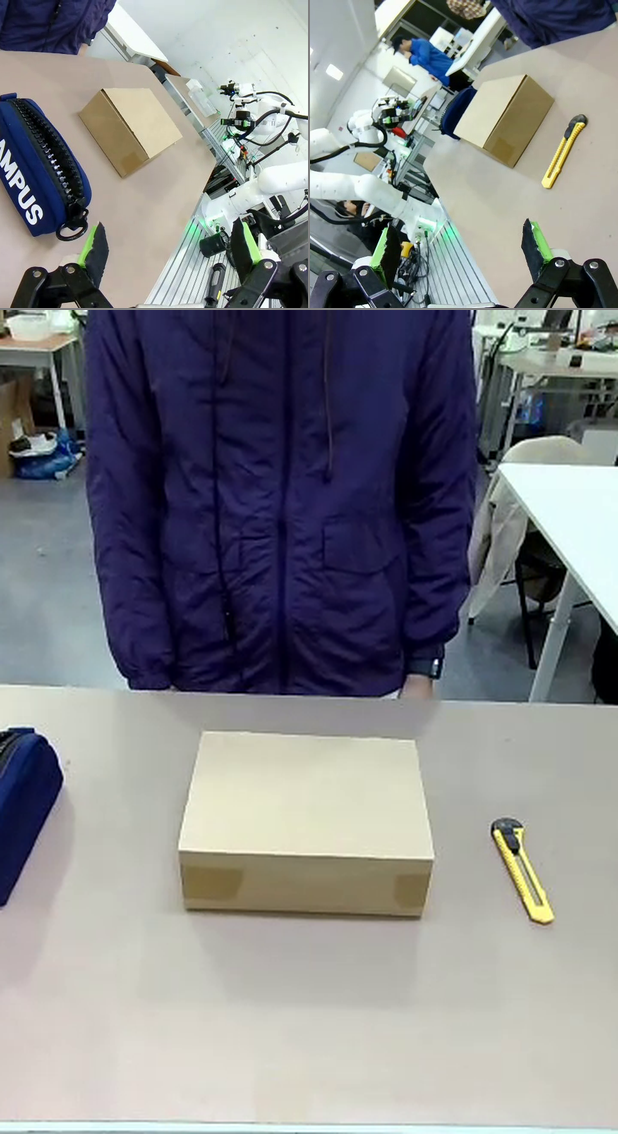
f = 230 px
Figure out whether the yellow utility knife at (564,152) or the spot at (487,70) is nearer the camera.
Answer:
yellow utility knife at (564,152)
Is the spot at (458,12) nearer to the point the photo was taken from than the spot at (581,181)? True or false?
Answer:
False
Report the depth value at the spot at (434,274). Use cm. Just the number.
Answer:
78.9
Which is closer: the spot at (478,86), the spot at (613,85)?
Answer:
spot at (613,85)
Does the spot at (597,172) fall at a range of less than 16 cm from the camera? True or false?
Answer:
False
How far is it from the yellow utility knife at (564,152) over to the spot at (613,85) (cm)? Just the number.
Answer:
15.9
